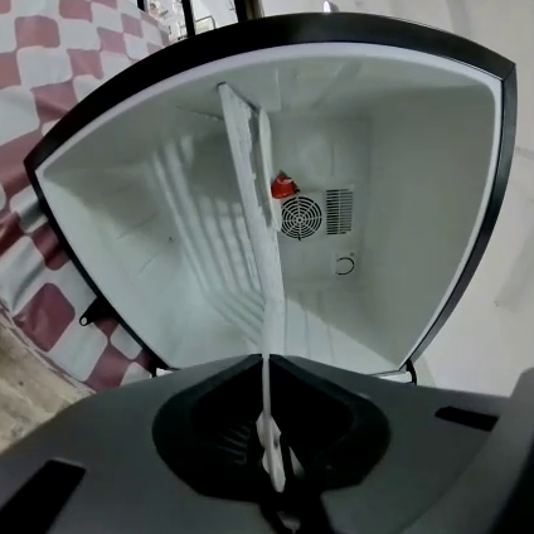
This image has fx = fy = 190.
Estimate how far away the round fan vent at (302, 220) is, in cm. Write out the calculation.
True size ~ 7.7 cm
Endpoints: (302, 195), (302, 238)
Size in the image = 238 - 195 = 43 px
Distance = focal length * true size / size in the image = 190 * 7.7 / 43 = 34.0 cm
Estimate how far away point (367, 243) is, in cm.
33.6
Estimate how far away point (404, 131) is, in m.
0.17
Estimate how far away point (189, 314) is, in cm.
39.3
